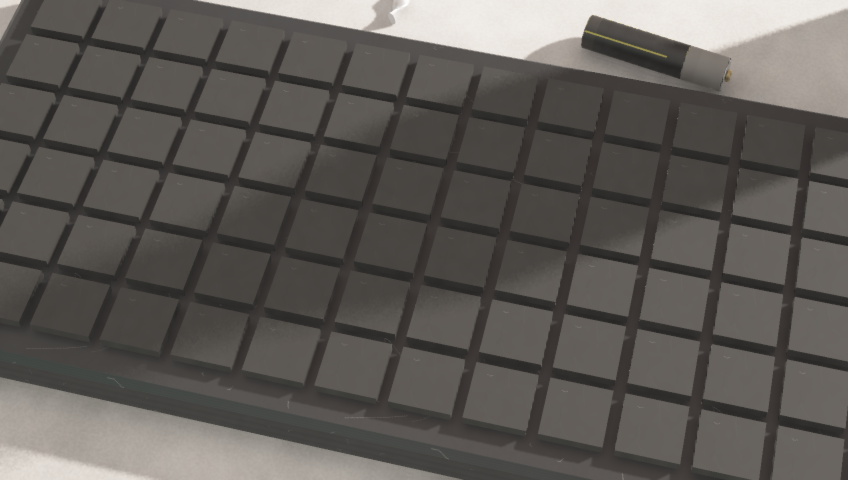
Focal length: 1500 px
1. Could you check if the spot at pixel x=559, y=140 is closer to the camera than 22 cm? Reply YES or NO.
NO
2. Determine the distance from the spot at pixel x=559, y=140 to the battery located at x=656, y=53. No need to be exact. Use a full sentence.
The spot at pixel x=559, y=140 and the battery located at x=656, y=53 sit about 5 cm from each other.
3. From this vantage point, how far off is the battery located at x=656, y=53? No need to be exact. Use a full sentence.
As far as I can tell, the battery located at x=656, y=53 is 44 cm from the camera.
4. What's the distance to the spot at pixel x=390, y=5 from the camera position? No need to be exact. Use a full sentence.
The camera is separated from the spot at pixel x=390, y=5 by 47 cm.
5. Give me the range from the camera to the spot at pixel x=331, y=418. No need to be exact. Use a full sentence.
The estimated depth of the spot at pixel x=331, y=418 from the camera is 37 cm.
